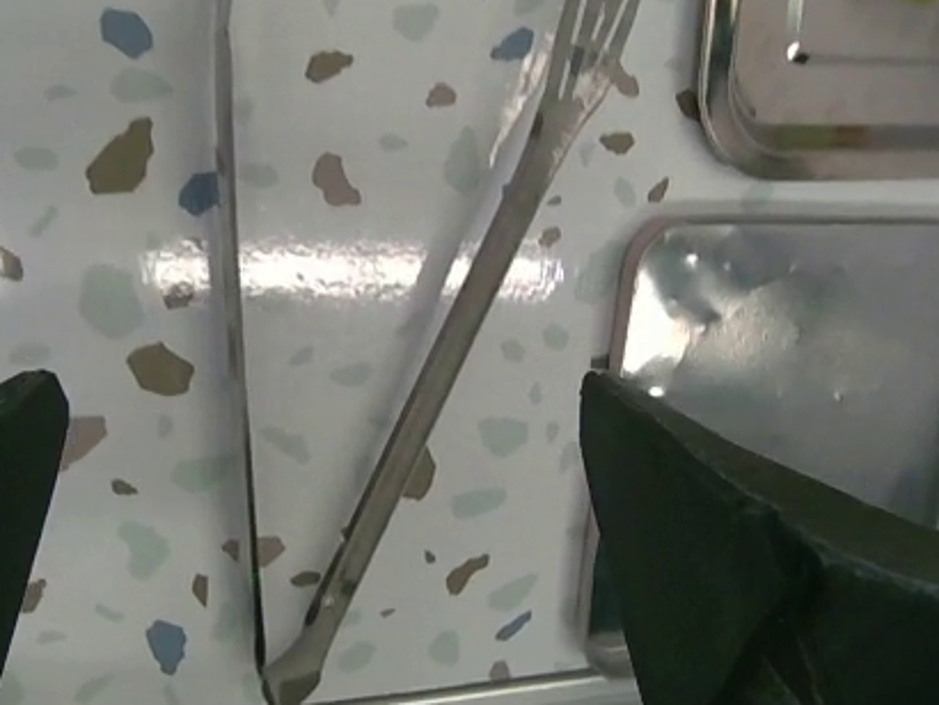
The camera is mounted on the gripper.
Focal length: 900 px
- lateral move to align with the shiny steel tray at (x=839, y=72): Right 7 inches
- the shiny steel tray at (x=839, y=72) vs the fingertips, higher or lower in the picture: Higher
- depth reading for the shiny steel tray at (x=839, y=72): 13 inches
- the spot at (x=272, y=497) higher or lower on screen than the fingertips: Lower
